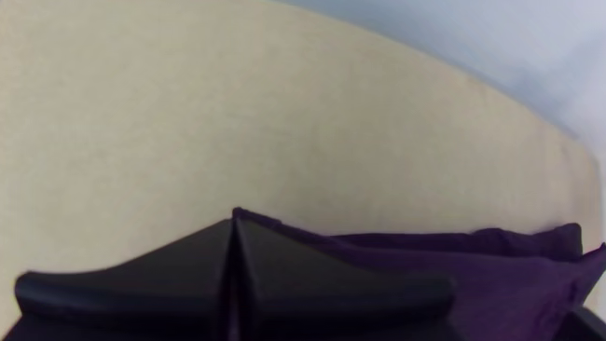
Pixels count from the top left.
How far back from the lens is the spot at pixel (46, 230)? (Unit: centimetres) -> Roughly 18.2 cm.
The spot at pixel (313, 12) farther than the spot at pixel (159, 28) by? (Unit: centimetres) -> Roughly 6.4 cm.
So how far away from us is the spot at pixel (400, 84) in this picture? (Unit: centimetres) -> Roughly 32.8 cm.
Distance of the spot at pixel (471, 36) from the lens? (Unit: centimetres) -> Roughly 36.0 cm.
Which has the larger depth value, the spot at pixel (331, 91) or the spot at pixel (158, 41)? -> The spot at pixel (331, 91).
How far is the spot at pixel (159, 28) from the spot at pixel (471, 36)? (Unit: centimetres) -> Roughly 37.7 cm.
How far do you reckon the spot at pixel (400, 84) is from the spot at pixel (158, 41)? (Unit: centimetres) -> Roughly 24.7 cm.
